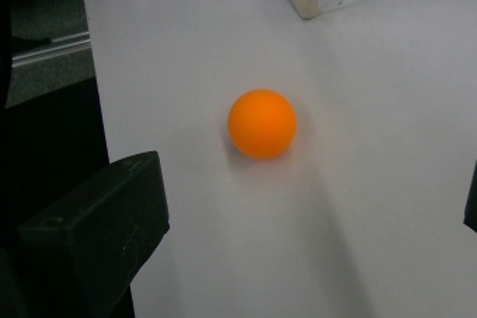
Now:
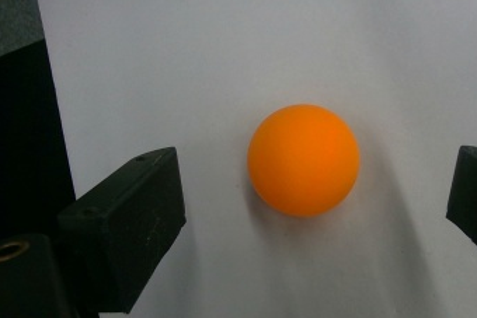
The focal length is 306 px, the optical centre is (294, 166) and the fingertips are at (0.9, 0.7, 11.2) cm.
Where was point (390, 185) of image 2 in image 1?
[320, 142]
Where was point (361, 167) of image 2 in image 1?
[298, 127]
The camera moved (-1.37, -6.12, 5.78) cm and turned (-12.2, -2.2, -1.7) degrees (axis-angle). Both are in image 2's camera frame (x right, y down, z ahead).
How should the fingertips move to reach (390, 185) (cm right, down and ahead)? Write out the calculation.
Match in image 1: (320, 142)
Lens distortion: small
Without the rotation = (320, 142) rotated by (12.2, 2.2, 1.7) degrees = (335, 75)
Parallax in y = 75 - 185 = -110 px
Pixels from centre = 75 - 166 = -91 px
Depth = (focal length * move down - pixels from centre * move ahead) / parallax = (306 * (-6.12) - (-91) * 5.78) / (-110) = (-1872.72 - (-525.98)) / (-110) = -1346.74 / (-110) = 12.2 cm
Right of the camera = (x - centre x) * depth / focal length = (390 - 294) * 12.2 / 306 = 3.8 cm
Down from the camera = (y - centre y) * depth / focal length = (185 - 166) * 12.2 / 306 = 0.8 cm
Offset = (right, down, depth) - fingertips = (3.8, 0.8, 12.2) - (0.9, 0.7, 11.2) = (2.9, 0.1, 1.0) cm
Between the fingers? maybe
